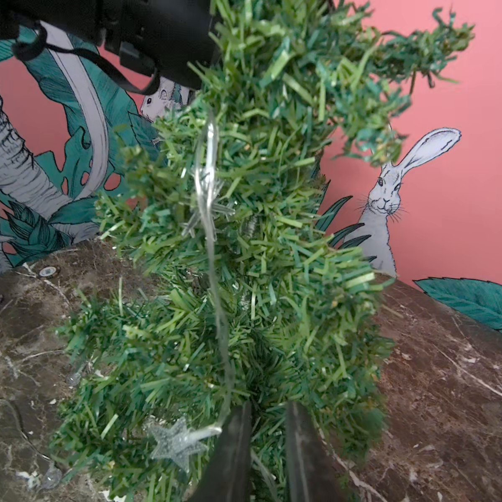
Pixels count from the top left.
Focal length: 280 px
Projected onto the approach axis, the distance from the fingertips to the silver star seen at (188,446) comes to 2.3 cm.
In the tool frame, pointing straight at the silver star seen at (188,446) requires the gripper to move down.
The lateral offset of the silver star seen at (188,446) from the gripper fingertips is 3.8 cm to the left.
